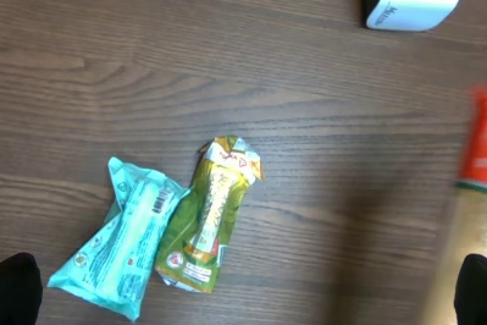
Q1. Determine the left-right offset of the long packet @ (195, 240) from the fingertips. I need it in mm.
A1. left: 41 millimeters

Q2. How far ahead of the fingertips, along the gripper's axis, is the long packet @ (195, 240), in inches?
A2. ~7.9 inches

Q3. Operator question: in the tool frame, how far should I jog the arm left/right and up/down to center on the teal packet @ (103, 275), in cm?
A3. left: 11.8 centimeters and down: 18.0 centimeters

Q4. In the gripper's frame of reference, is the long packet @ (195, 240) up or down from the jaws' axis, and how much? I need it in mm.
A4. down: 162 millimeters

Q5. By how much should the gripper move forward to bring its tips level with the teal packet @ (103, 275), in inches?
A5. ~7.0 inches

